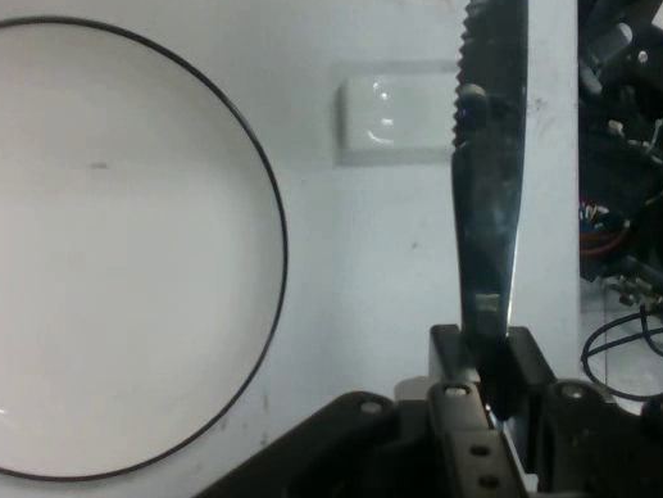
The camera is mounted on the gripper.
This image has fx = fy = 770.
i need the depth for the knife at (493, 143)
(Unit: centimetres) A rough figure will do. 17cm from the camera.
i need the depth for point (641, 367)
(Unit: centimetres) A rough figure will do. 92cm from the camera.
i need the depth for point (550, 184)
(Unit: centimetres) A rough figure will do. 32cm from the camera.
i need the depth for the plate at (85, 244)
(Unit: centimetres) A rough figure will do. 32cm from the camera.
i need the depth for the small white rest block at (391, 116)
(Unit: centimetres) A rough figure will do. 31cm from the camera.
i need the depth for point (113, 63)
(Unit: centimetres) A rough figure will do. 31cm from the camera.
